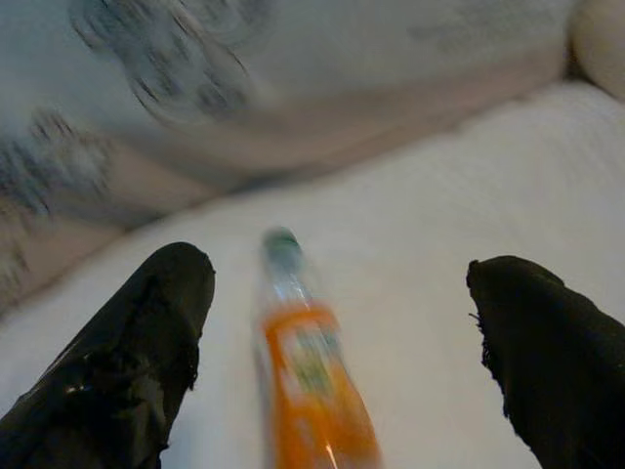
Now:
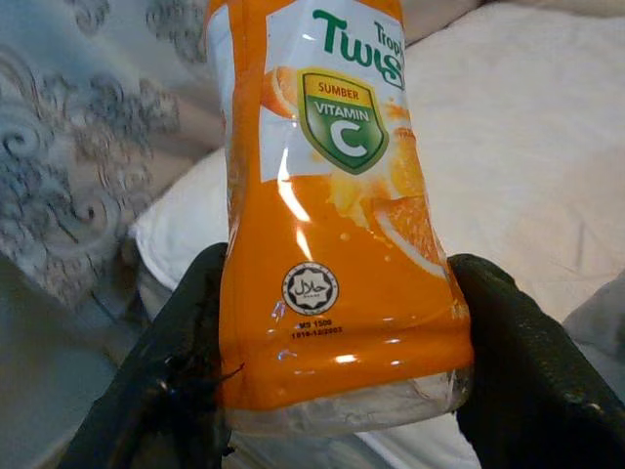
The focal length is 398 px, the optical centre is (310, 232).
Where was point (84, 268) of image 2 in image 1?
out of view
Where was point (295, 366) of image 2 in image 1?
moved
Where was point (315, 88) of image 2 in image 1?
moved
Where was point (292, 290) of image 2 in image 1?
moved
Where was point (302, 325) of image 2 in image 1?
moved
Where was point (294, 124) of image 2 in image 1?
moved
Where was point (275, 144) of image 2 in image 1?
moved
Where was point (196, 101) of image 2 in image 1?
[122, 144]
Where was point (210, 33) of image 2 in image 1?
moved
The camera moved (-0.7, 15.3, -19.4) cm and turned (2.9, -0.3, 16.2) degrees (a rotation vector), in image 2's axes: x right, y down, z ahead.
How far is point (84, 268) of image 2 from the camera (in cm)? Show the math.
Match in image 1: out of view, so can't triangulate
Depth by eye: about 39.7 cm
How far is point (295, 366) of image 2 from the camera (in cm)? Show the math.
Match in image 1: it moved, so can't triangulate
Depth by eye: about 6.2 cm
